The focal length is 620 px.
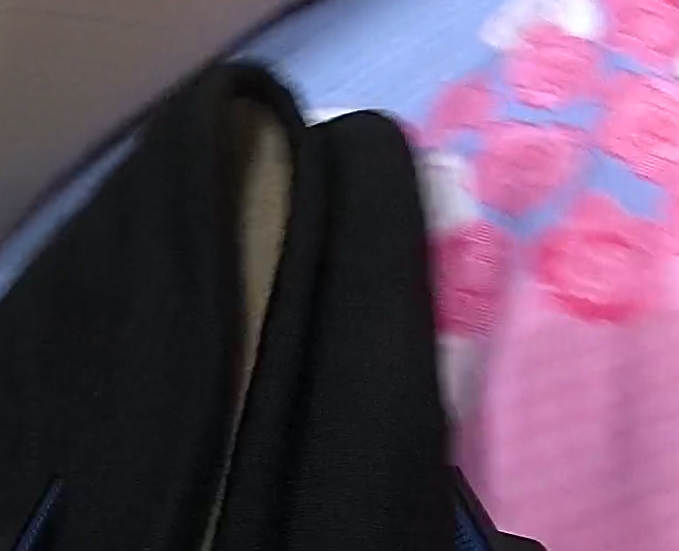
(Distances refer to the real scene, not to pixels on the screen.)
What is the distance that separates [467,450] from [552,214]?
61 millimetres

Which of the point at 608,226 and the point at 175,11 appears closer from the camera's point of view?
the point at 608,226

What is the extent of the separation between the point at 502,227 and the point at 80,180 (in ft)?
0.768

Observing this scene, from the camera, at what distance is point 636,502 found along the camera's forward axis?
100 mm

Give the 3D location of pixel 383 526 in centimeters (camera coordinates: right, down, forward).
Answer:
(0.8, 4.0, 9.5)

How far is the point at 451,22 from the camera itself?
0.210 m

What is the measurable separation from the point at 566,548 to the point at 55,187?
11.61 inches

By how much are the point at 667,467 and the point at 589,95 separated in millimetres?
103

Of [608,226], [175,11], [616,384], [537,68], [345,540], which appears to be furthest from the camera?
[175,11]

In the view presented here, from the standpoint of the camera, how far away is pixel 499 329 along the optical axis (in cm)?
13.8

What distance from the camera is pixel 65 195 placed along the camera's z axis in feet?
1.016

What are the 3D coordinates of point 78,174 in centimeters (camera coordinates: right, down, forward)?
(-13.4, -5.5, 30.0)

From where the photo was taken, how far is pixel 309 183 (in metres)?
0.143

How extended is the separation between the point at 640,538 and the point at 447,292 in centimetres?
7.6

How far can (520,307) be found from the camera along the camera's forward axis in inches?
5.46

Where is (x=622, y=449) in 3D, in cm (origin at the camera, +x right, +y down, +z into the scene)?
(5.5, 3.2, 10.7)

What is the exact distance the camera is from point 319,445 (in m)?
0.107

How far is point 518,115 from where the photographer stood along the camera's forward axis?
0.556 ft

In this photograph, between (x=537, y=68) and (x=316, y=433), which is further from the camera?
(x=537, y=68)

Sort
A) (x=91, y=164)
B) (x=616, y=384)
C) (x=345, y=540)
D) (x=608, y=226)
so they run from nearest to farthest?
(x=345, y=540)
(x=616, y=384)
(x=608, y=226)
(x=91, y=164)

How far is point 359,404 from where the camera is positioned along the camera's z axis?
11.1cm

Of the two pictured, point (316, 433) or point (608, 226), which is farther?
point (608, 226)

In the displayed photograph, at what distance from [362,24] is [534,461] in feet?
0.616
